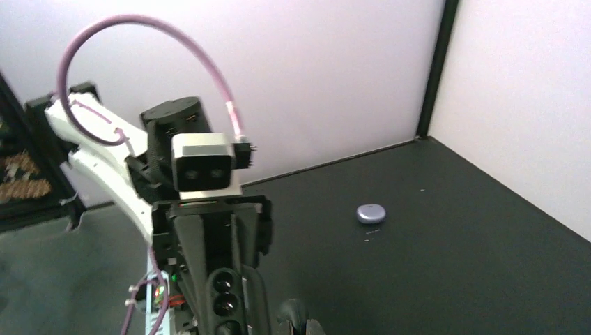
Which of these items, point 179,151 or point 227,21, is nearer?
point 179,151

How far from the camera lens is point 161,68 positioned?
24.99 inches

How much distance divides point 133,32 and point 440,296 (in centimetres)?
75.1

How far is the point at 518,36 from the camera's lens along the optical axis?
641 millimetres

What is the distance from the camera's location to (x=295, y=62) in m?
0.723

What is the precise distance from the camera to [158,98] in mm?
666

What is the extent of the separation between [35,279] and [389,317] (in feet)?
2.195

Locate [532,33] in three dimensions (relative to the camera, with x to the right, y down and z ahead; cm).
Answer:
(49.6, -27.8, 61.6)

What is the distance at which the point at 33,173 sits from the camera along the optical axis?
852mm

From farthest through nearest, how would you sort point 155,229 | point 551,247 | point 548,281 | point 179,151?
point 551,247 → point 548,281 → point 155,229 → point 179,151

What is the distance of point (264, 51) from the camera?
68.4 cm

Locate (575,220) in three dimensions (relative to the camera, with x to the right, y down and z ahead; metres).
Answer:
(0.589, 0.107, 0.621)

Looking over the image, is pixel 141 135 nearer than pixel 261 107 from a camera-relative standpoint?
Yes

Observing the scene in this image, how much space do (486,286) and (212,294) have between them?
20.95 inches

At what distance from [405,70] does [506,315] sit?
634 mm

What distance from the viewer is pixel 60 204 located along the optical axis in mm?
758

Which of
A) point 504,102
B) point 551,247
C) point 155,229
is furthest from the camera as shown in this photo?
point 504,102

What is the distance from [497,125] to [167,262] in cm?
80.1

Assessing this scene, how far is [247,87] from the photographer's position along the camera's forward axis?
713mm

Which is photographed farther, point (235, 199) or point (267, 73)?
point (267, 73)

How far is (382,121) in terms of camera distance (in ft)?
3.016

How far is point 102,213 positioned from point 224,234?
2.070ft

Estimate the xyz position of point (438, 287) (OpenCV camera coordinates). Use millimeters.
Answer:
(261, 212, 535)
